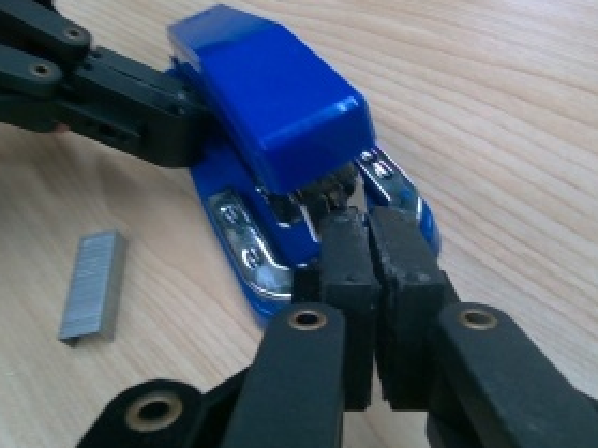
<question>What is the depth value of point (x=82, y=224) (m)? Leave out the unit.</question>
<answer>0.171</answer>
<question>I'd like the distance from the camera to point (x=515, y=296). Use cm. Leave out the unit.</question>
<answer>12.0</answer>
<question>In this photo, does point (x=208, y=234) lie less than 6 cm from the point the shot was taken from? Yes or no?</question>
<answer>No.</answer>
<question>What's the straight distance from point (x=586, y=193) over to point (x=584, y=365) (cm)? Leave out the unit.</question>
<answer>5.3</answer>
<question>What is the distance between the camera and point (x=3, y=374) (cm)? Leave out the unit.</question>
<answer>14.1</answer>
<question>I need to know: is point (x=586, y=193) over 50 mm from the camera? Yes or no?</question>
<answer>Yes.</answer>
